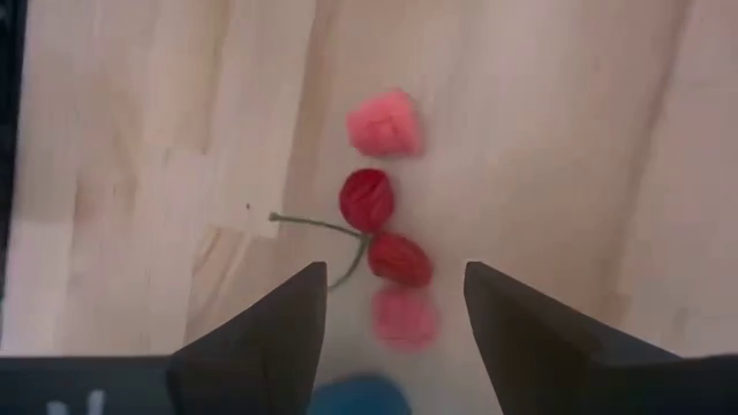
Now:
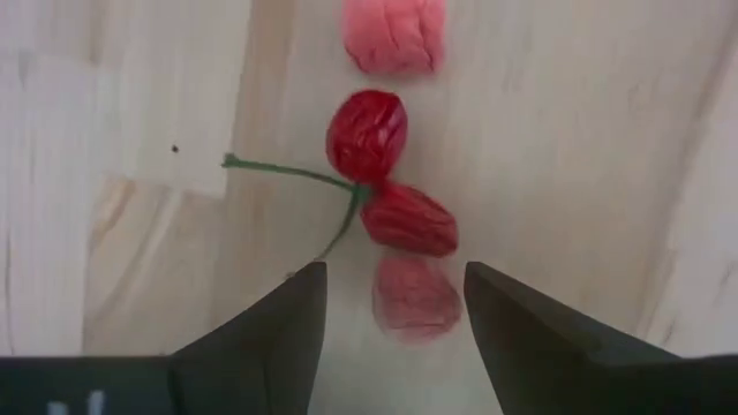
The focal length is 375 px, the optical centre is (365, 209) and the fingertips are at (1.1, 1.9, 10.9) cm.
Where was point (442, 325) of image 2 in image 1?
[419, 339]
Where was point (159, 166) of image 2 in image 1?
[238, 218]
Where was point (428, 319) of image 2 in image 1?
[408, 334]
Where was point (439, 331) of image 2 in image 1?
[419, 342]
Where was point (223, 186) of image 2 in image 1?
[276, 233]
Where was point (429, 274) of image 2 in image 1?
[411, 300]
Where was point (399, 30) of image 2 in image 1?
[379, 132]
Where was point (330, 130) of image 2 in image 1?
[341, 197]
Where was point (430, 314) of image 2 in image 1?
[410, 330]
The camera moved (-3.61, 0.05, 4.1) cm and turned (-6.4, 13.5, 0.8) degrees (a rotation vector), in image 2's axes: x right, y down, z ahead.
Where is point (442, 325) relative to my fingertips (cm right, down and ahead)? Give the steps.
Same point in image 1: (419, 339)
Lens distortion: small
Without the rotation = (419, 339) rotated by (6.4, -13.5, -0.8) degrees = (331, 293)
Disparity in x = 331 − 442 = -111 px
Pixels from centre = 331 − 365 = -34 px
Depth = (focal length × move right − pixels from centre × move ahead) ÷ disparity = (375 × (-3.61) − (-34) × 4.1) ÷ (-111) = (-1353.75 − (-139.4)) ÷ (-111) = -1214.35 ÷ (-111) = 10.9 cm
Right of the camera = (x − centre x) × depth ÷ focal length = (442 − 365) × 10.9 ÷ 375 = 2.2 cm
Down from the camera = (y − centre y) × depth ÷ focal length = (325 − 209) × 10.9 ÷ 375 = 3.4 cm
From the fingertips = (right, down, depth) − fingertips = (2.2, 3.4, 10.9) − (1.1, 1.9, 10.9) = (1.1, 1.5, 0.0) cm
Between the fingers? maybe
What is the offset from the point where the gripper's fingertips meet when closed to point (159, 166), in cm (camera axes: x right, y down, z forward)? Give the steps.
Same point in image 1: (238, 218)
Lens distortion: small
Without the rotation = (238, 218) rotated by (6.4, -13.5, -0.8) degrees = (128, 177)
Disparity in x = 128 − 159 = -31 px
Pixels from centre = 128 − 365 = -237 px
Depth = (focal length × move right − pixels from centre × move ahead) ÷ disparity = (375 × (-3.61) − (-237) × 4.1) ÷ (-31) = (-1353.75 − (-971.7)) ÷ (-31) = -382.05 ÷ (-31) = 12.3 cm
Right of the camera = (x − centre x) × depth ÷ focal length = (159 − 365) × 12.3 ÷ 375 = -6.8 cm
Down from the camera = (y − centre y) × depth ÷ focal length = (166 − 209) × 12.3 ÷ 375 = -1.4 cm
From the fingertips = (right, down, depth) − fingertips = (-6.8, -1.4, 12.3) − (1.1, 1.9, 10.9) = (-7.9, -3.3, 1.4) cm
Between the fingers? no
